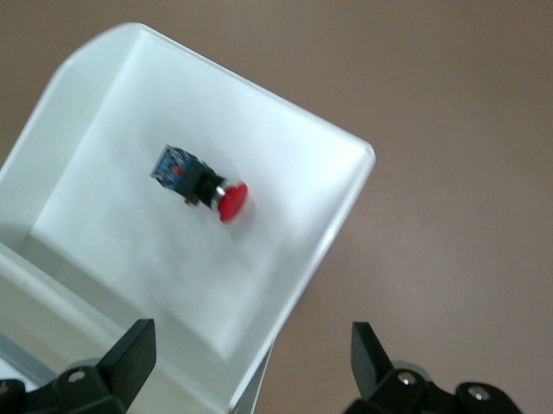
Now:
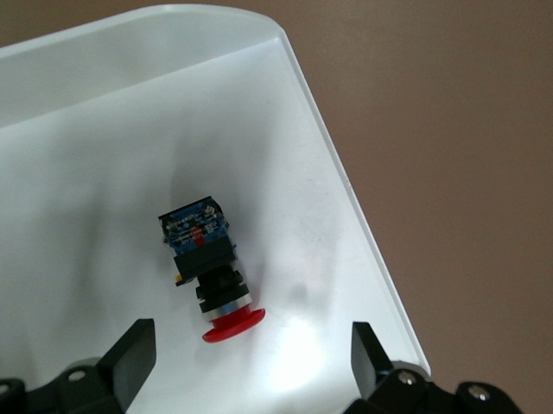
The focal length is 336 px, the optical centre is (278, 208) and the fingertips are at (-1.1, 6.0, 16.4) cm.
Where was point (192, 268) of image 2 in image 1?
[187, 188]
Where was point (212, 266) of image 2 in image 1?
[194, 179]
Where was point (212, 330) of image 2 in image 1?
[221, 214]
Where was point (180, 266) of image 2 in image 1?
[180, 192]
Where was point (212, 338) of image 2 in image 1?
[226, 218]
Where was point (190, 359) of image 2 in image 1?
[231, 243]
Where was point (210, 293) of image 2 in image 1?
[205, 193]
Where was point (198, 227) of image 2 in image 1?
[174, 166]
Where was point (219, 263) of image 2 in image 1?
[198, 175]
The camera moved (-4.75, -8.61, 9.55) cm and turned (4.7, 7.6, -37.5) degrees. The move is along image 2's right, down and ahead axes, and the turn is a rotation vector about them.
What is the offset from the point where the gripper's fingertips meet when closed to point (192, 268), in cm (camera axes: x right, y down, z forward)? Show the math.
In image 1: (187, 188)
Lens distortion: small
Without the rotation = (187, 188) rotated by (-4.7, -7.6, 37.5) degrees = (165, 146)
Disparity in y = 146 - 268 = -122 px
Pixels from centre = 146 - 208 = -62 px
Depth = (focal length * move down - pixels from centre * move ahead) / disparity = (336 * (-8.61) - (-62) * 9.55) / (-122) = (-2892.96 - (-592.1)) / (-122) = -2300.86 / (-122) = 18.9 cm
Right of the camera = (x - centre x) * depth / focal length = (192 - 278) * 18.9 / 336 = -4.8 cm
Down from the camera = (y - centre y) * depth / focal length = (268 - 208) * 18.9 / 336 = 3.4 cm
Offset = (right, down, depth) - fingertips = (-4.8, 3.4, 18.9) - (-1.1, 6.0, 16.4) = (-3.7, -2.6, 2.5) cm
If I closed now, would that point be between the fingertips? no
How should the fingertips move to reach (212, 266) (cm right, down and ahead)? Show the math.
In image 1: (194, 179)
Lens distortion: small
Without the rotation = (194, 179) rotated by (-4.7, -7.6, 37.5) degrees = (177, 144)
Disparity in y = 144 - 266 = -122 px
Pixels from centre = 144 - 208 = -64 px
Depth = (focal length * move down - pixels from centre * move ahead) / disparity = (336 * (-8.61) - (-64) * 9.55) / (-122) = (-2892.96 - (-611.2)) / (-122) = -2281.76 / (-122) = 18.7 cm
Right of the camera = (x - centre x) * depth / focal length = (212 - 278) * 18.7 / 336 = -3.7 cm
Down from the camera = (y - centre y) * depth / focal length = (266 - 208) * 18.7 / 336 = 3.2 cm
Offset = (right, down, depth) - fingertips = (-3.7, 3.2, 18.7) - (-1.1, 6.0, 16.4) = (-2.6, -2.8, 2.3) cm
If I closed now, would that point be between the fingertips? no
